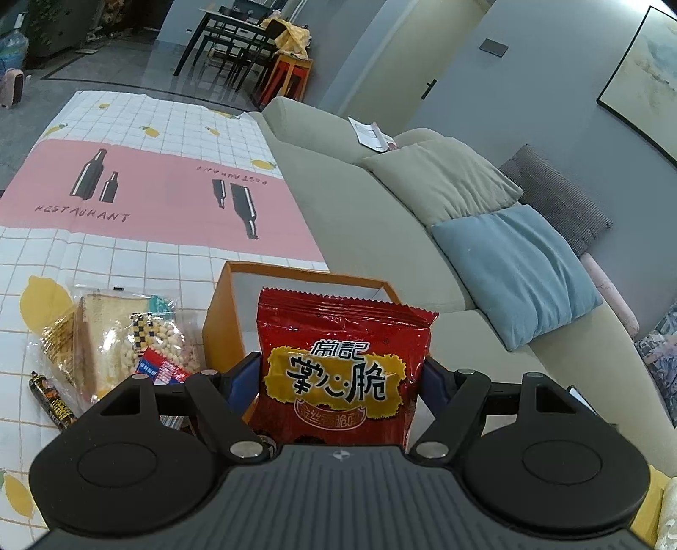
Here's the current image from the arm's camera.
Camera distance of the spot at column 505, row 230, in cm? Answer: about 85.4 cm
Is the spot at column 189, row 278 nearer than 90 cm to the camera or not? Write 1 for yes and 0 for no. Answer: 1
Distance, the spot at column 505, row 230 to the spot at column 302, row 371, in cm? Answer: about 91.6 cm
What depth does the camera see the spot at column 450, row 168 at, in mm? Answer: about 1016 mm
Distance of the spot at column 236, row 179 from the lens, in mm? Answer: about 619 mm
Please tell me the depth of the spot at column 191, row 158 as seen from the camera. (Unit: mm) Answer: about 594 mm
